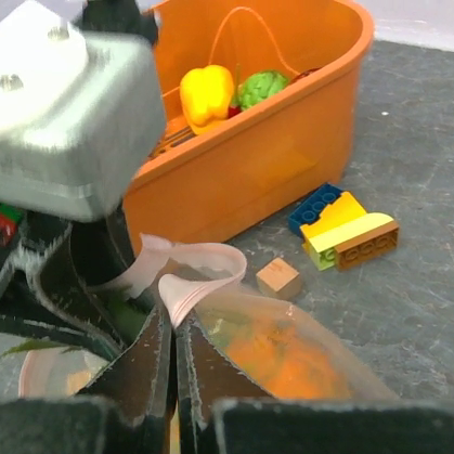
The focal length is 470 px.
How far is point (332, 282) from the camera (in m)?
0.457
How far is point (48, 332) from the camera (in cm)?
21.7
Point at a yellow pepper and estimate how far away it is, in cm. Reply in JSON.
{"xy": [206, 87], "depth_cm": 56.8}
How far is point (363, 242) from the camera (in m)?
0.445
